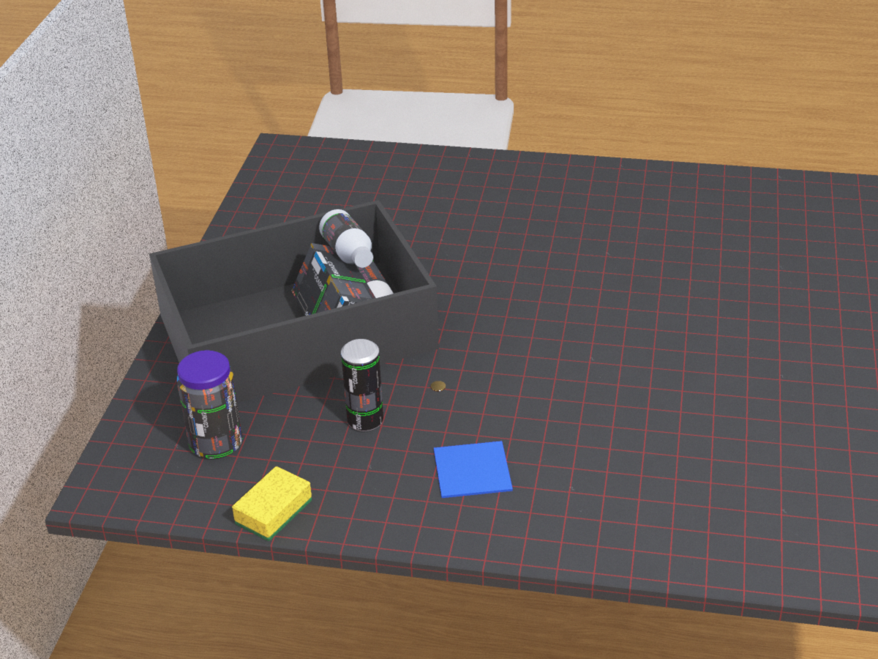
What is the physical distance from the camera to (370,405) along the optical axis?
1996 mm

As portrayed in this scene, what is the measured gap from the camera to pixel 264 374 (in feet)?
6.808

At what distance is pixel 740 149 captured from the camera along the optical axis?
387.2 centimetres

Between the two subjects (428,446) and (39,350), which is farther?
(39,350)

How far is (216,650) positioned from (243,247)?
78.0 cm

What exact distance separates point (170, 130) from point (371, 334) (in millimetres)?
2130

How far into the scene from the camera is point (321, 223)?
7.361ft

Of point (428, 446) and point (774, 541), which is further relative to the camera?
point (428, 446)

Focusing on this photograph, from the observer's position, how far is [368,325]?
209.5cm

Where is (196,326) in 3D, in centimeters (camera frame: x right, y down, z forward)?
(-38.5, -0.5, 223.2)

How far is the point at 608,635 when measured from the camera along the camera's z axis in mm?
2544

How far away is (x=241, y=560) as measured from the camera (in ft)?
8.911

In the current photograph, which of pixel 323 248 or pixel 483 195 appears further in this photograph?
pixel 483 195

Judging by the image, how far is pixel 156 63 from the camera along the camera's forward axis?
4379mm

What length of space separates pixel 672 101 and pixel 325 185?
1818 millimetres

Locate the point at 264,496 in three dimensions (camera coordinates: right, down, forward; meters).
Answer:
(-0.233, 0.224, 1.880)

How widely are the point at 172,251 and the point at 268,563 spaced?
2.540ft
